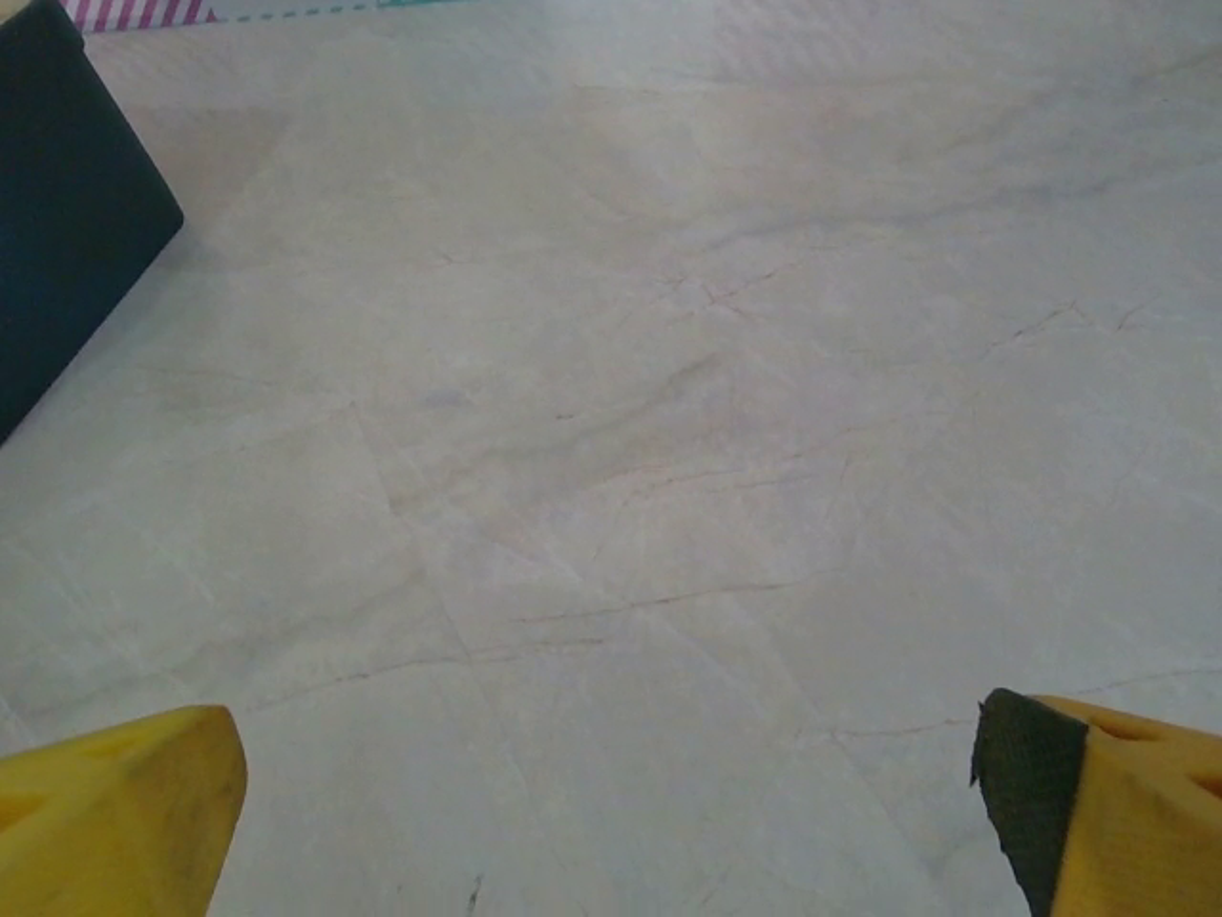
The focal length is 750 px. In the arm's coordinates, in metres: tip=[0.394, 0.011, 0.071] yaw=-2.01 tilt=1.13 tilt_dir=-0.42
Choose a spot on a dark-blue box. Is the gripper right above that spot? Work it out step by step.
Dark-blue box: pixel (90, 211)
Where the gripper would land: (634, 845)
Error right in the picture ≈ -0.160 m
Error up in the picture ≈ 0.173 m
Picture right, in the arm's axes = (cos(yaw), sin(yaw)) = (cos(-2.01), sin(-2.01)) = (-0.425, -0.905)
Picture up, in the arm's axes = (-sin(yaw), cos(yaw)) = (0.905, -0.425)
Move = error right × picture right + error up × picture up = -0.160 × (-0.425, -0.905) + 0.173 × (0.905, -0.425) = (0.225, 0.071) m
Goal = tip + move = (0.394, 0.011) + (0.225, 0.071) = (0.619, 0.082) m
Length of the move = √(0.225² + 0.071²) = 0.236 m
Lined up (within 0.02 m)? 0.236 ≥ 0.02, so no
